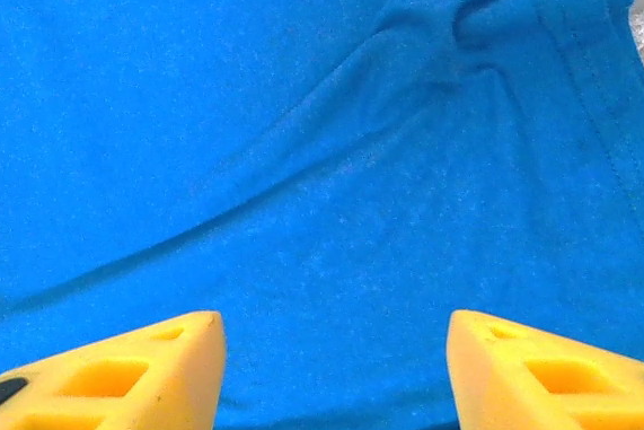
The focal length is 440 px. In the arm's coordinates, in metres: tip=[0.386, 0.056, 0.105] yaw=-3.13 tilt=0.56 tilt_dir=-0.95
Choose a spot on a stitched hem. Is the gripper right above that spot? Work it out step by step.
Stitched hem: at (583, 34)
Where the gripper would land: (409, 254)
Gap right in the picture ≈ 0.062 m
Gap up in the picture ≈ 0.082 m
Picture right, in the arm's axes = (cos(yaw), sin(yaw)) = (cos(-3.13), sin(-3.13)) = (-1.000, -0.012)
Picture up, in the arm's axes = (-sin(yaw), cos(yaw)) = (0.012, -1.000)
Move = gap right × picture right + gap up × picture up = 0.062 × (-1.000, -0.012) + 0.082 × (0.012, -1.000) = (-0.061, -0.083) m
Goal = tip + move = (0.386, 0.056) + (-0.061, -0.083) = (0.325, -0.027) m
Distance to move = √((-0.061)² + (-0.083)²) = 0.103 m
Lined up (within 0.02 m)? 0.103 ≥ 0.02, so no
